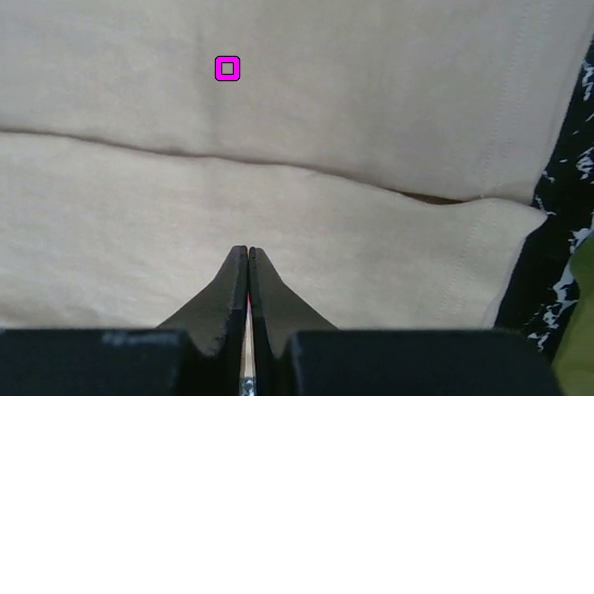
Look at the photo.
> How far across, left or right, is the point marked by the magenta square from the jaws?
9 millimeters to the left, more or less.
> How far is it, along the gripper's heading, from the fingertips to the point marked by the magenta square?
87 millimeters ahead.
